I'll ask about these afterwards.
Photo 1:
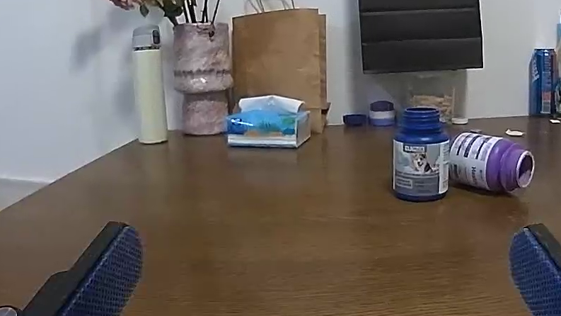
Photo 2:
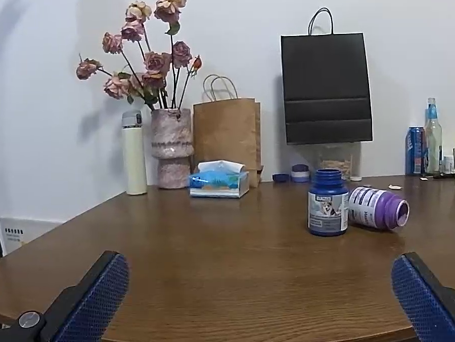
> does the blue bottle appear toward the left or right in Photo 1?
right
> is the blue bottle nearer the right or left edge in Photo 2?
right
